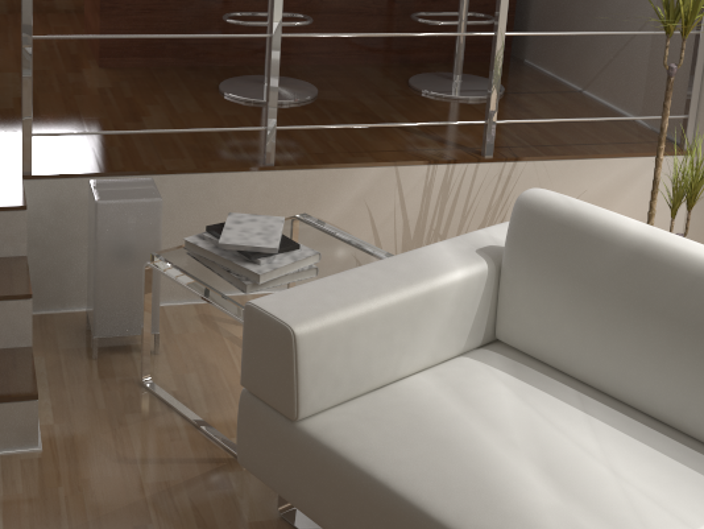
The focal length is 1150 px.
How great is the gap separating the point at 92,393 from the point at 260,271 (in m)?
0.65

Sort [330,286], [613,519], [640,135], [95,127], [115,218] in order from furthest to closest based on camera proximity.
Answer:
[640,135]
[95,127]
[115,218]
[330,286]
[613,519]

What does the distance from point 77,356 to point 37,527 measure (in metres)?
0.78

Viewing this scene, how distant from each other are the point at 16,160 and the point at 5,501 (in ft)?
3.89

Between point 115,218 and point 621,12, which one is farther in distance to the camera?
point 621,12

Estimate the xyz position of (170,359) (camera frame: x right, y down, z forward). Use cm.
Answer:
(-53, 27, 339)

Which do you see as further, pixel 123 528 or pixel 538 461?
pixel 123 528

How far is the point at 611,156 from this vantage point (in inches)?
158

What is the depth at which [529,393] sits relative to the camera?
8.43 ft

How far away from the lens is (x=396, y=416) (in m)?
2.45

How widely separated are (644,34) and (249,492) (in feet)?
7.97

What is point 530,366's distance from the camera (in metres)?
2.69

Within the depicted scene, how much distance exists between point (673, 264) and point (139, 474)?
1339mm

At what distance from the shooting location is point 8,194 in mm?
3241

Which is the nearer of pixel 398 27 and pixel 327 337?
pixel 327 337

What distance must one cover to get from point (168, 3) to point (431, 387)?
2.58 meters

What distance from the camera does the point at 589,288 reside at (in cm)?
259

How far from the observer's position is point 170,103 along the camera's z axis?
420 cm

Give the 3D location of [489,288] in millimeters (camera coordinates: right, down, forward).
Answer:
(316, 49, 2754)

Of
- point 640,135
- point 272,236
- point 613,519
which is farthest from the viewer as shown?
point 640,135

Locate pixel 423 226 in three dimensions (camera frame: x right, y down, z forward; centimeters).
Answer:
(24, -13, 390)

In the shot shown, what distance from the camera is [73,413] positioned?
122 inches

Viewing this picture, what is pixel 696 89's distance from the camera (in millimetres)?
4040
